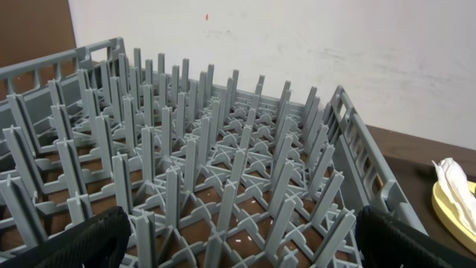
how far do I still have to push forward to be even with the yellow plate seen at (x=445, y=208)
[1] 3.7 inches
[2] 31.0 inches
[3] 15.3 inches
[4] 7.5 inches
4

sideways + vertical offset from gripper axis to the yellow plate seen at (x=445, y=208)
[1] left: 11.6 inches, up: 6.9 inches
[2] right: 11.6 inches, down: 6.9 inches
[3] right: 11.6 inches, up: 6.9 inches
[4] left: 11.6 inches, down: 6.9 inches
2

